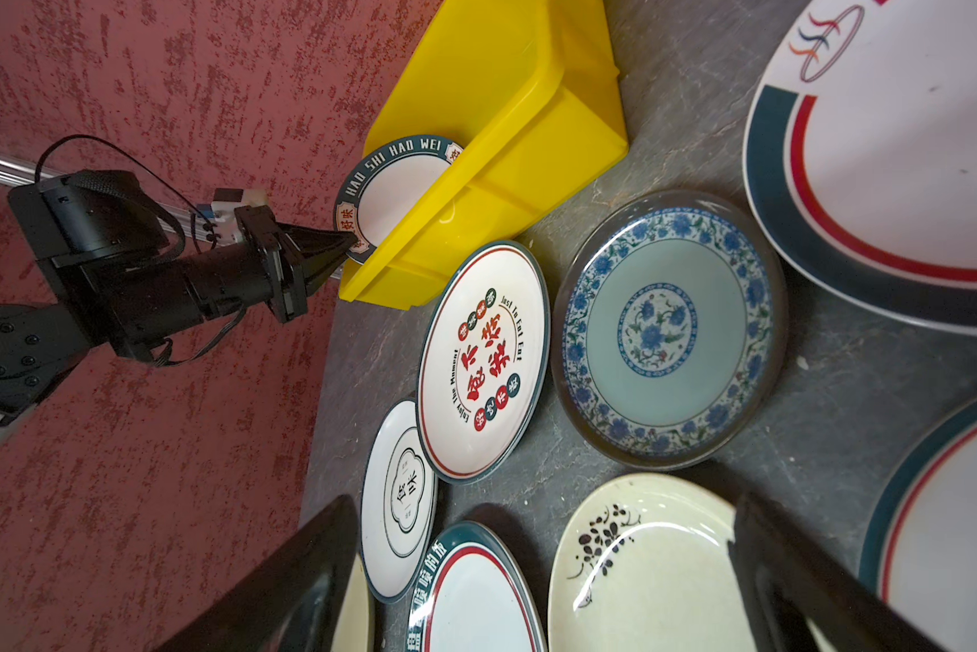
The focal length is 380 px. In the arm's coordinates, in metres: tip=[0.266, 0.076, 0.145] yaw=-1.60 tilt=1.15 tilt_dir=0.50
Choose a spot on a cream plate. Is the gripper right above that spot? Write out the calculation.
Cream plate: pixel (483, 356)
Where the gripper would land: (757, 506)
Gap right in the picture: about -0.210 m
Gap up in the picture: about 0.115 m
Picture right, in the arm's axes = (cos(yaw), sin(yaw)) = (cos(-1.60), sin(-1.60)) = (-0.029, -1.000)
Picture up, in the arm's axes = (-sin(yaw), cos(yaw)) = (1.000, -0.029)
Move = gap right * picture right + gap up * picture up = -0.210 * (-0.029, -1.000) + 0.115 * (1.000, -0.029) = (0.121, 0.207) m
New position = tip + move = (0.266, 0.076) + (0.121, 0.207) = (0.387, 0.283) m
Length of the move = sqrt(0.121^2 + 0.207^2) = 0.240 m
Lined up (within 0.02 m)? 0.240 >= 0.02, so no
